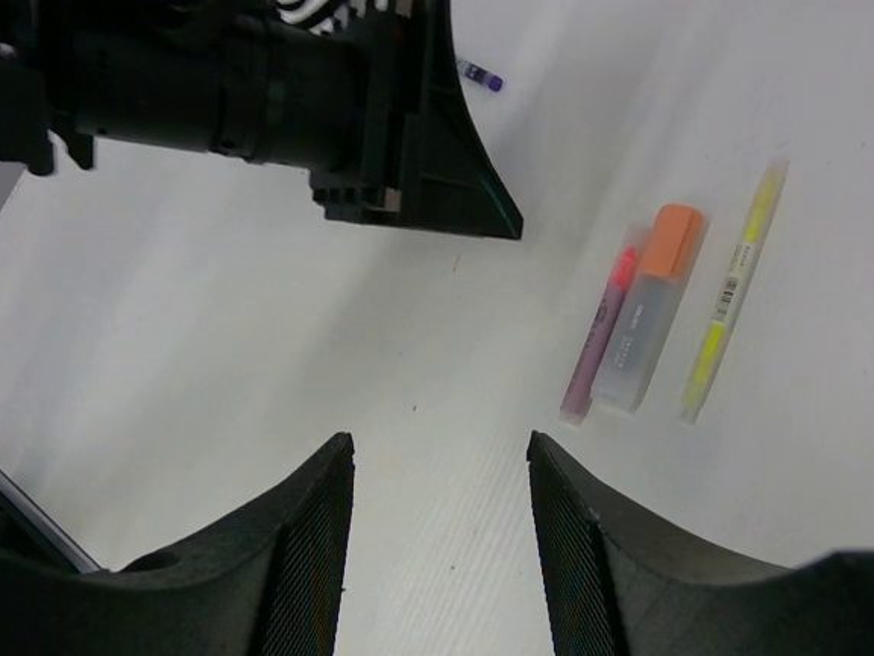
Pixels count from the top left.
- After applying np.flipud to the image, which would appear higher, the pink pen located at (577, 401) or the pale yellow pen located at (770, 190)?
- The pink pen
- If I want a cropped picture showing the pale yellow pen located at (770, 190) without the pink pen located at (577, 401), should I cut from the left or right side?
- Left
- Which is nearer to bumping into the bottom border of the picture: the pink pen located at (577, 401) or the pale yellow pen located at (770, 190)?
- The pink pen
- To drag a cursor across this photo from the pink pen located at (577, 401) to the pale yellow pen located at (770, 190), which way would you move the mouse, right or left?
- Right
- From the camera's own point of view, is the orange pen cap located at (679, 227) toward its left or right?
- Right
